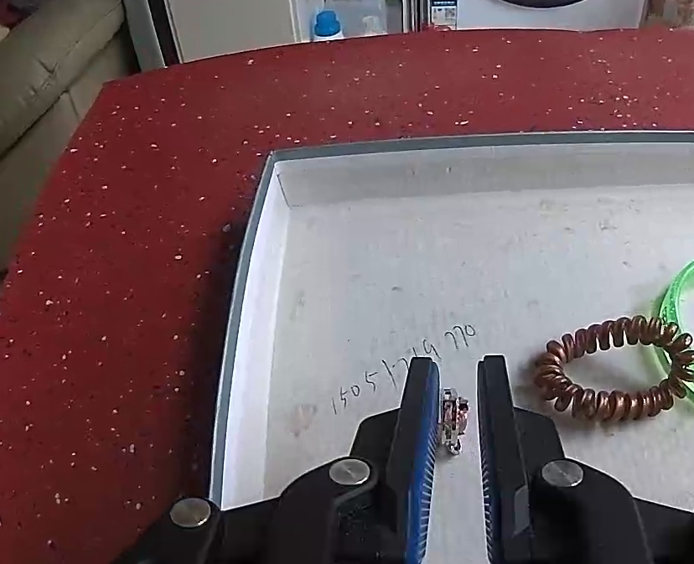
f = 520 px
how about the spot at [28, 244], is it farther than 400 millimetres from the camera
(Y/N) N
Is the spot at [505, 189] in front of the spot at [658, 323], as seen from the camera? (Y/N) N
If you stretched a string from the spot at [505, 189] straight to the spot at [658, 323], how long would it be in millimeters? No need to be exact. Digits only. 110
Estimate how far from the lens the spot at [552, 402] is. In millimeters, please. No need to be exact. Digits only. 176
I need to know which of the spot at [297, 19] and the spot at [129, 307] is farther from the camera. spot at [297, 19]
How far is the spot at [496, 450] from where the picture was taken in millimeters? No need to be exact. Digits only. 86
